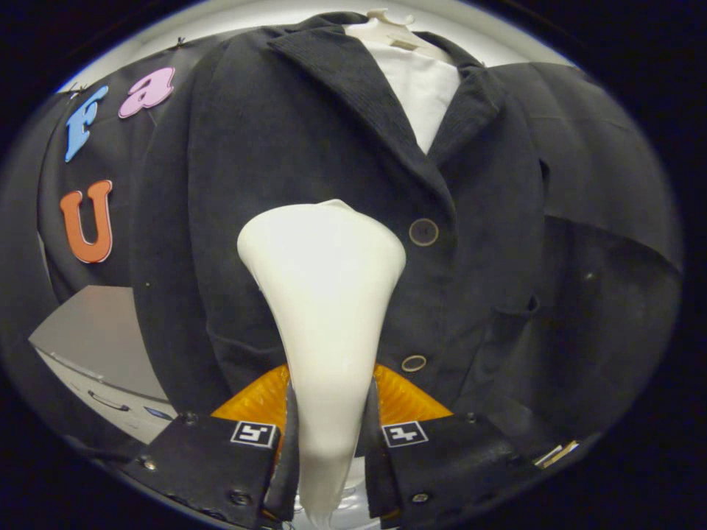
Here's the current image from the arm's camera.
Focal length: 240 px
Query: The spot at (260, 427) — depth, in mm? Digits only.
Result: 61
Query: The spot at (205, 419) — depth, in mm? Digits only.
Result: 56
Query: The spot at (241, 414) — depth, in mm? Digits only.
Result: 72
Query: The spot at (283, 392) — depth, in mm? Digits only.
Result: 97
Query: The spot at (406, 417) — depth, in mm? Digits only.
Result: 78
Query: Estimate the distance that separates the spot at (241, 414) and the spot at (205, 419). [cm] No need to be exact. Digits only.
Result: 2
